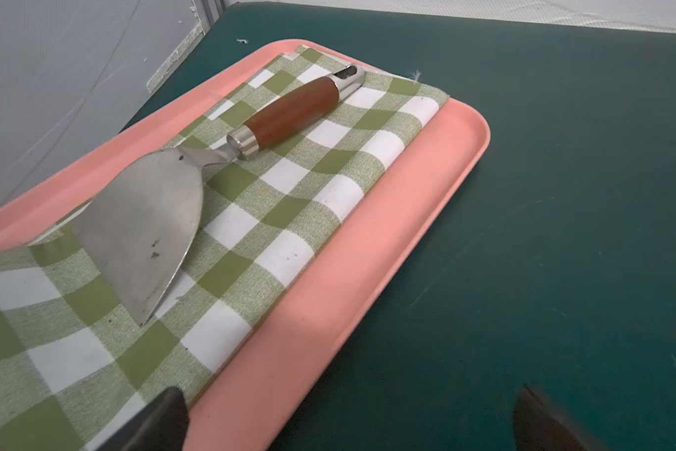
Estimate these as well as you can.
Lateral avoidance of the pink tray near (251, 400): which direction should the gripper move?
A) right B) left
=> A
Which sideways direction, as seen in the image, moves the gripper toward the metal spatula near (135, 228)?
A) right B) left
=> B
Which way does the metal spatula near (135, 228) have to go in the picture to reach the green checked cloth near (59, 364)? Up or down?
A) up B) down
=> B
